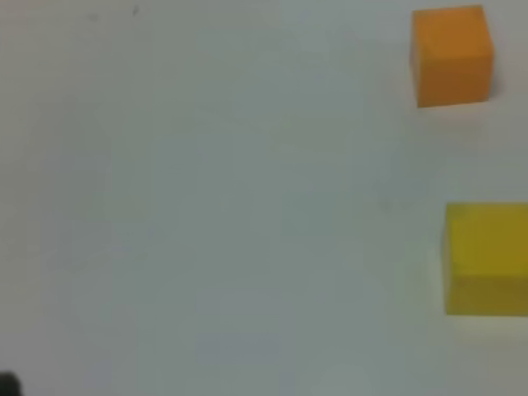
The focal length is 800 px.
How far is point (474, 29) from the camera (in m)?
0.430
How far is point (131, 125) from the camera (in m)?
0.447
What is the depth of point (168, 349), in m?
0.362
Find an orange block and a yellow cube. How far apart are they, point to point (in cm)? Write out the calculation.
Orange block: pixel (452, 55), depth ≈ 42.0 cm
Yellow cube: pixel (490, 244), depth ≈ 34.7 cm
Difference in the image plane ≈ 9.5 cm
Depth difference = 42.0 − 34.7 = 7.3 cm
Distance = √(difference in the image plane² + depth difference²) = √(9.5² + 7.3²) = 12.0 cm
